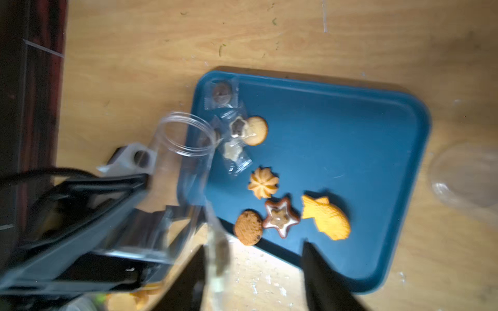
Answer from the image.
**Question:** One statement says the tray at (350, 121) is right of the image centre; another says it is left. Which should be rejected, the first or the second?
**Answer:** the second

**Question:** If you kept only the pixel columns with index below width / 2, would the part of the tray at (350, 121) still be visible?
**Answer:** no

